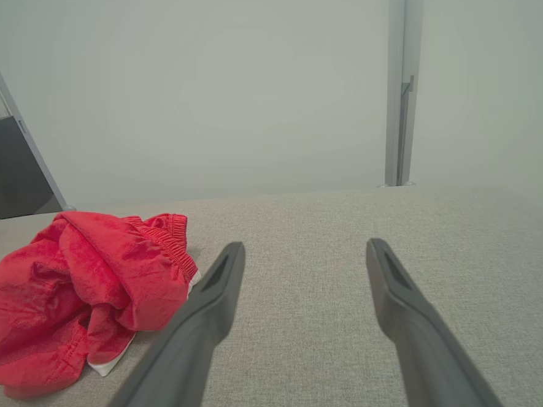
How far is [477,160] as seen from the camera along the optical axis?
74.8 cm

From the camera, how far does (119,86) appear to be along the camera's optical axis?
79.7 centimetres

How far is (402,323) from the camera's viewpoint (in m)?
0.072

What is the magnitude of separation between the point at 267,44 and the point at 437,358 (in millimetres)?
756

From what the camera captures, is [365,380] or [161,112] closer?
[365,380]

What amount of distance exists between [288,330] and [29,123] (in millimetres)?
974

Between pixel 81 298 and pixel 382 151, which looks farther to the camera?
pixel 382 151

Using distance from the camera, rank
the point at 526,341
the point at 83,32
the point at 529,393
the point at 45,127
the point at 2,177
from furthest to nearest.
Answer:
the point at 2,177 → the point at 45,127 → the point at 83,32 → the point at 526,341 → the point at 529,393

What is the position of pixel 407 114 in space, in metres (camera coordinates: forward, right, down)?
(0.727, 0.334, -0.218)

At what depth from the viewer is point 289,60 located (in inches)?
28.05

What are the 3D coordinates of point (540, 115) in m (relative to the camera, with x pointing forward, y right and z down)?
(0.674, 0.652, -0.217)

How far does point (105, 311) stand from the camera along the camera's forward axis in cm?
24.3

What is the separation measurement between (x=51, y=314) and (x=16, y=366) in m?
0.041

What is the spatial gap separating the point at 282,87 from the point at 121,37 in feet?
1.263

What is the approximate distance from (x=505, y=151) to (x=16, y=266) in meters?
0.950

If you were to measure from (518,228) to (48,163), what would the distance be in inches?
44.56

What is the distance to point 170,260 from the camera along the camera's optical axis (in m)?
0.279

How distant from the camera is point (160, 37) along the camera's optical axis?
0.732 m

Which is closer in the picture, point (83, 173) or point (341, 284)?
point (341, 284)

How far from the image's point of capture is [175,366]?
64 mm

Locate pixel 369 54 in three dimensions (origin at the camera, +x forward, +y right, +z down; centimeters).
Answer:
(68.2, 22.1, -33.5)

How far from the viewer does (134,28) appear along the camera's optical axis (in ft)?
2.400

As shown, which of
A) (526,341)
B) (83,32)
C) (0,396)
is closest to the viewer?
(526,341)
